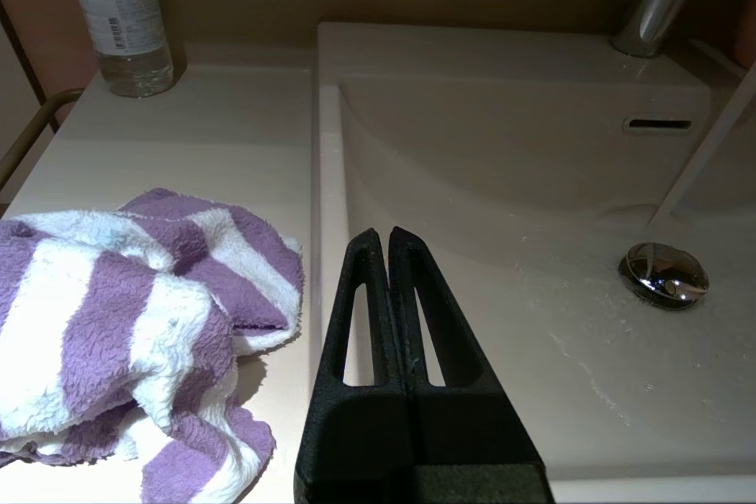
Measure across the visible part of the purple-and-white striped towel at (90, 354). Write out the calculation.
Real size ≈ 12.5 cm
Edges: (88, 461), (94, 210)
Size in pixels = √((94 − 88)² + (461 − 210)²) = 251 px
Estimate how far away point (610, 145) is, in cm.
43.1
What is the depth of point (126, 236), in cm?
24.4
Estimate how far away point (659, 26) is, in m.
0.422
